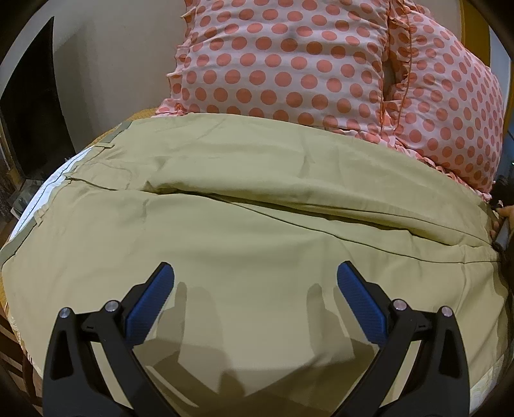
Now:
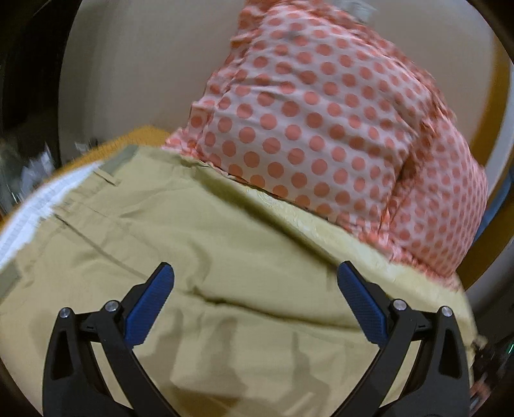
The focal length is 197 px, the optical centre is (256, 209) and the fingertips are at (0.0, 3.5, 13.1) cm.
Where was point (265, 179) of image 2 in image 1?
[238, 108]
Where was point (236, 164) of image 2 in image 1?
[211, 104]
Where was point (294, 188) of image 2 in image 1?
[267, 105]
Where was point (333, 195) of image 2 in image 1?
[309, 102]
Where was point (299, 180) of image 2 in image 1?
[269, 97]
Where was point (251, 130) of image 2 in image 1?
[211, 71]
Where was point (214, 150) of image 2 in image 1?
[191, 101]
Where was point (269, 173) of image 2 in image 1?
[239, 100]
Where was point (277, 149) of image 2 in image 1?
[239, 78]
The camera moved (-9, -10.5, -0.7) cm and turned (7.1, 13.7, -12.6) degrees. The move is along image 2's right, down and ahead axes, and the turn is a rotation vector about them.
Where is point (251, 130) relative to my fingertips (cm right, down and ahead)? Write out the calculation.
In image 1: (211, 71)
Lens distortion: significant, but it mostly cancels in the depth
Corrected for the turn = (211, 71) rotated by (-7.1, -13.7, 12.6) degrees = (193, 86)
Disparity in x = 193 − 251 = -58 px
Pixels from centre = 193 − 256 = -63 px
Depth = (focal length × move right − pixels from centre × move ahead) ÷ disparity = (197 × (-9) − (-63) × (-0.7)) ÷ (-58) = (-1773 − 44.1) ÷ (-58) = -1817.1 ÷ (-58) = 31.3 cm
Right of the camera ≈ -0.8 cm
Down from the camera ≈ -13.4 cm
From the fingertips = (right, down, depth) − fingertips = (-0.8, -13.4, 31.3) − (0.0, 3.5, 13.1) = (-0.8, -16.9, 18.2) cm
Would the fingertips close on that exact spot? no
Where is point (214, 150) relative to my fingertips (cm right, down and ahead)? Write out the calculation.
In image 1: (191, 101)
Lens distortion: too large to triangulate
Depth ≈ 34.0 cm
Right of the camera ≈ -7.6 cm
Down from the camera ≈ -10.7 cm
From the fingertips = (right, down, depth) − fingertips = (-7.6, -10.7, 34.0) − (0.0, 3.5, 13.1) = (-7.6, -14.2, 20.9) cm
Would the fingertips close on that exact spot? no
